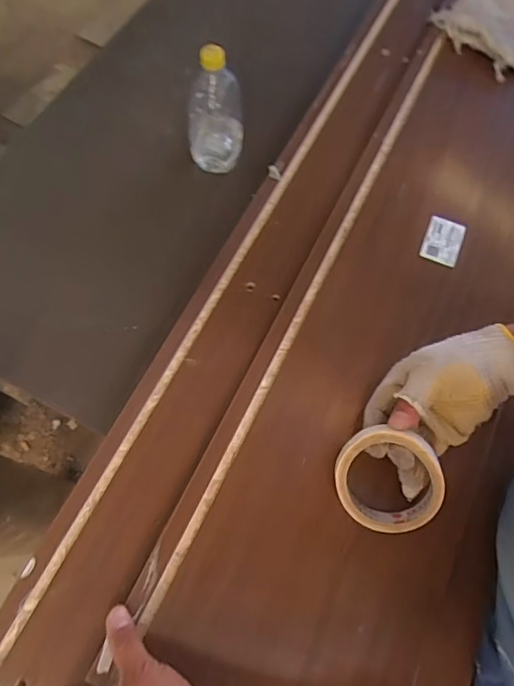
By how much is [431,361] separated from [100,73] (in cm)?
72.8

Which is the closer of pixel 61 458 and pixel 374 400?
pixel 374 400

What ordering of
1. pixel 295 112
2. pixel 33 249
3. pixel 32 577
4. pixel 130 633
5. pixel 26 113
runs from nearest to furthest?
pixel 130 633
pixel 32 577
pixel 33 249
pixel 295 112
pixel 26 113

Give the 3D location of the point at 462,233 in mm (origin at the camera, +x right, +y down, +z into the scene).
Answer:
(239, -127, 592)

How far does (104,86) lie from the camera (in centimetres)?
85.4

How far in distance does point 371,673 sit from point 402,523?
0.406 ft

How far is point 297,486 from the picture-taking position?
1.613 ft

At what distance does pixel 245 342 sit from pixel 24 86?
4.759ft

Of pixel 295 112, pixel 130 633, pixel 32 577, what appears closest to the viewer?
pixel 130 633

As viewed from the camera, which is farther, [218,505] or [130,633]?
[218,505]

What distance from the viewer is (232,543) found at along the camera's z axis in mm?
469

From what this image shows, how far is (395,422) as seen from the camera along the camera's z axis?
1.468 ft

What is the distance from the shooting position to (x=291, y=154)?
0.650m

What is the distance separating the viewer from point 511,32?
0.708m

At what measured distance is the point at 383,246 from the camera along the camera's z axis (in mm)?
694

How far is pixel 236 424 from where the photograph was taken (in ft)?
1.695

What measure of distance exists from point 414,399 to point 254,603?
0.229 metres

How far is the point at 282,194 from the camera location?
0.631m

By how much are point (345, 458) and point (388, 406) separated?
0.215 ft

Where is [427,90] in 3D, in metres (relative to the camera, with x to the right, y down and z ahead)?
(0.223, -0.331, 0.667)

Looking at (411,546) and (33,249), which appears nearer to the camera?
(411,546)

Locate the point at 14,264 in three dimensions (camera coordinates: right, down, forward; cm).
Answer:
(-37.0, -11.9, 77.7)

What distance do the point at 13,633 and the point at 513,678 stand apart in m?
0.421
